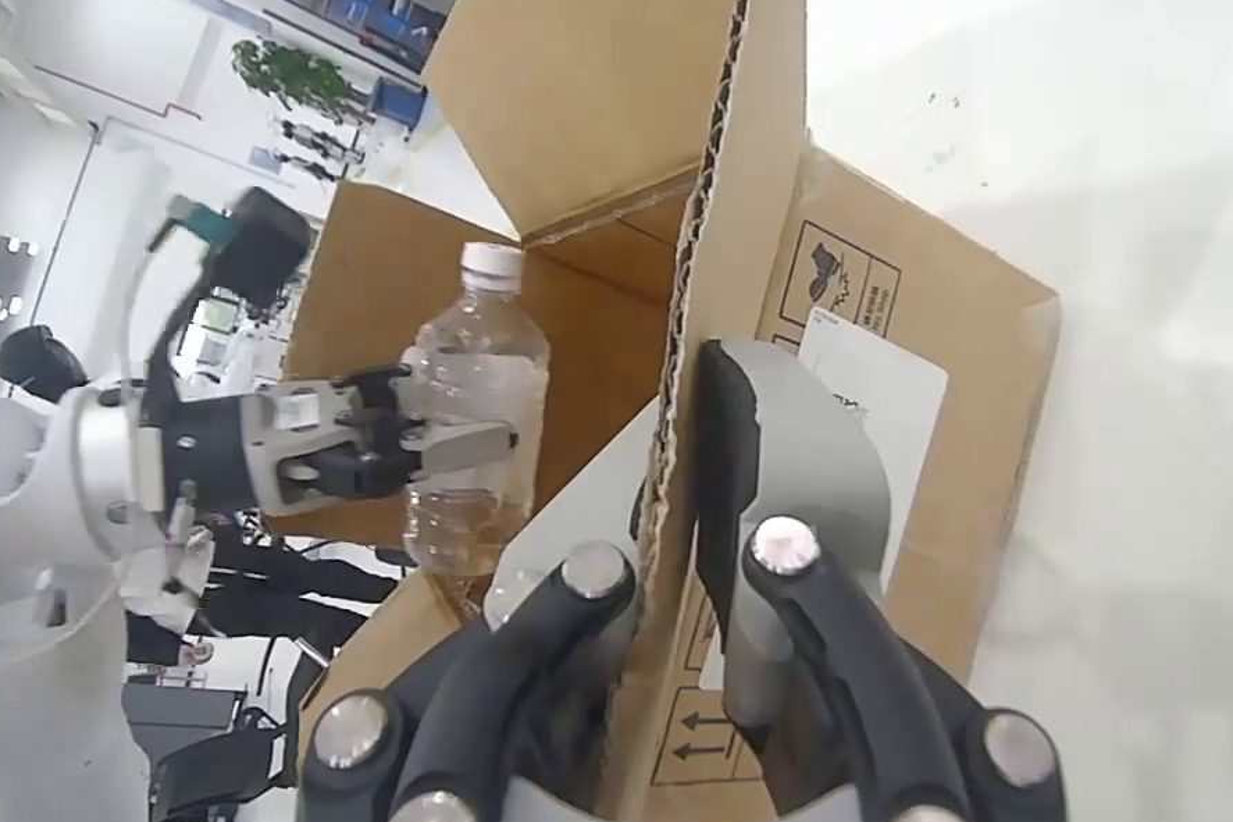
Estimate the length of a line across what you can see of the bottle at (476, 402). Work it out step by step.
Real size ≈ 17.9 cm
Endpoints: (475, 576), (478, 244)
Size in pixels = √((478 - 475)² + (576 - 244)²) = 332 px
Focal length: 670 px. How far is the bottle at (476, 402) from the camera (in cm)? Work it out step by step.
Distance from the camera = focal length × real size / size in pixels = 670 × 17.9 / 332 = 36.1 cm
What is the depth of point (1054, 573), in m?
0.274
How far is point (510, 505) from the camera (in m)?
0.367
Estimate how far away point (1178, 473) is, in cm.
24.7
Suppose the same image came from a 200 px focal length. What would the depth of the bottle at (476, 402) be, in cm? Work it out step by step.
Distance from the camera = focal length × real size / size in pixels = 200 × 17.9 / 332 = 10.8 cm
